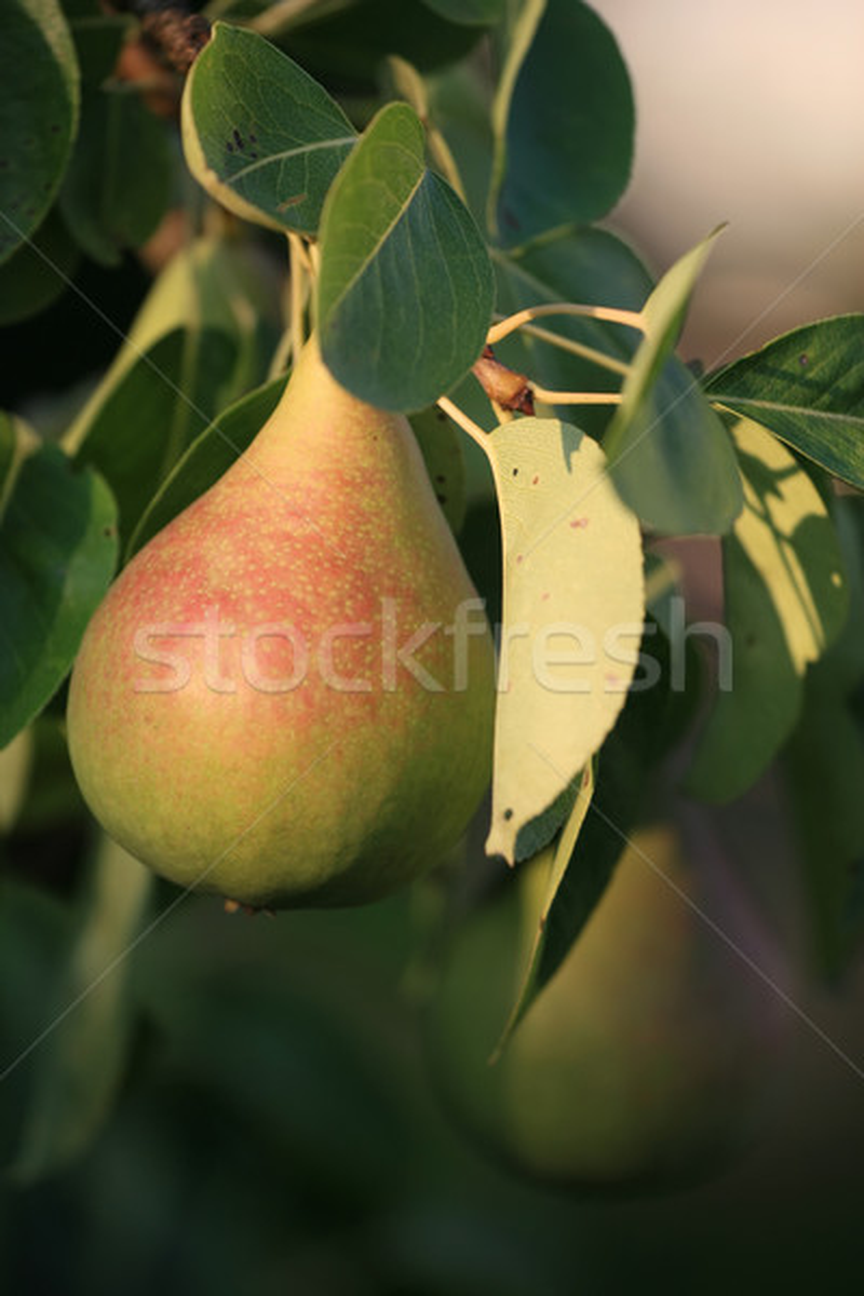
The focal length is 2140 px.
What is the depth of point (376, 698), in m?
0.357
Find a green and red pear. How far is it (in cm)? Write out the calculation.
Pixel: (294, 668)
Edge pixels: (238, 901), (359, 400)
Span in the image = sqrt((359 - 238)^2 + (901 - 400)^2) = 515 px
Actual span: about 8.7 cm
Depth = focal length * actual span / span in the image = 2140 * 8.7 / 515 = 36.2 cm
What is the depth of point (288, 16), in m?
0.485
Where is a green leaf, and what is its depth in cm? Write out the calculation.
Pixel: (556, 623)
Edge pixels: (534, 852), (569, 428)
Span in the image = sqrt((569 - 534)^2 + (852 - 428)^2) = 425 px
Actual span: about 6.6 cm
Depth = focal length * actual span / span in the image = 2140 * 6.6 / 425 = 33.2 cm
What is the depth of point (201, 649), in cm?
35.6
